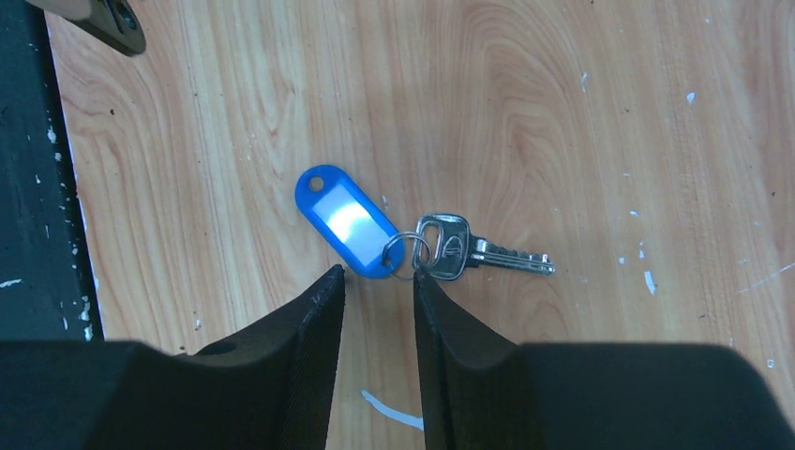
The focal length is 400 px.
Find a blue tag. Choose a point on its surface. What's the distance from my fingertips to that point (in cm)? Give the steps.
Where the fingertips would meet: at (377, 275), depth ≈ 14.9 cm
Blue tag: at (343, 215), depth ≈ 14.8 cm
Ahead = object depth − fingertip depth = 14.8 − 14.9 = -0.1 cm
Right of the fingertips ≈ -1.3 cm
Down from the fingertips ≈ -2.2 cm
Total distance = √(ahead² + right² + down²) = √((-0.1)² + (-1.3)² + (-2.2)²) = 2.6 cm
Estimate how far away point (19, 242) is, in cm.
15.6
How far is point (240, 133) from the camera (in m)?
0.15
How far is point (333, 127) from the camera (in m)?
0.15
